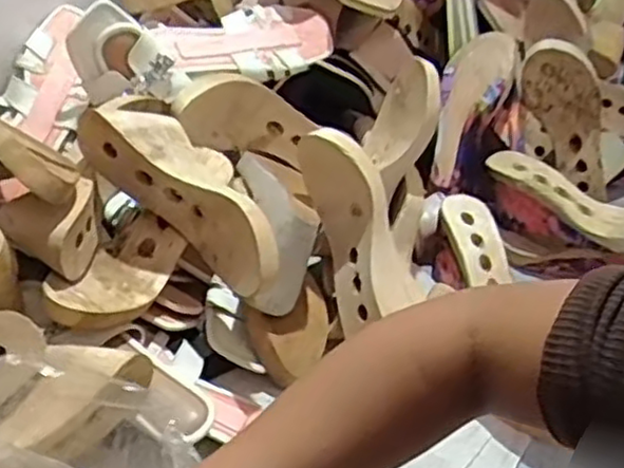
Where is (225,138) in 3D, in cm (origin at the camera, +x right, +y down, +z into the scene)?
(-9.3, -10.1, 80.4)

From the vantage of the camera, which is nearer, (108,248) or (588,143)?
(108,248)

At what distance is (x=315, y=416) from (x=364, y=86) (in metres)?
0.614

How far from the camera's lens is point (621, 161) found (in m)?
0.989

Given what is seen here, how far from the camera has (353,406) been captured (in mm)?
342

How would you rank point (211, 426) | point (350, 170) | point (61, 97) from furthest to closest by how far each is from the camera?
point (61, 97) > point (350, 170) > point (211, 426)

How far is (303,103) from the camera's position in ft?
3.061

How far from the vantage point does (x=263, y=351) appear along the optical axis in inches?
27.50

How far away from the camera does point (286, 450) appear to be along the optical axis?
33.8 cm

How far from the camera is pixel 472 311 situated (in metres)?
0.367

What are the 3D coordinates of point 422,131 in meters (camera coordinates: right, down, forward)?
(0.113, -0.104, 0.767)

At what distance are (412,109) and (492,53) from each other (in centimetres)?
19.1

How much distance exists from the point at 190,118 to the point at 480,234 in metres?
0.332

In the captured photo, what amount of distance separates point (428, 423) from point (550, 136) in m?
0.651

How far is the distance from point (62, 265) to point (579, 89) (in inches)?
23.87

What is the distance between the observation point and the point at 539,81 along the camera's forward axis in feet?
2.881

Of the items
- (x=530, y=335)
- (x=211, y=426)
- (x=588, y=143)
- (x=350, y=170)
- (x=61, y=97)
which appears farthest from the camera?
(x=588, y=143)

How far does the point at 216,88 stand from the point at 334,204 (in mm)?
166

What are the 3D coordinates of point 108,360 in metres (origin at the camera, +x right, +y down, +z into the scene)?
(-0.162, 0.101, 0.588)

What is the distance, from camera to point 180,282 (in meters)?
0.784

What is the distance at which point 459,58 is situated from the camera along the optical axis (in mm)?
884

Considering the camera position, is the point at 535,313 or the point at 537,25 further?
the point at 537,25

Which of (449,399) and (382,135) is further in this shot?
(382,135)
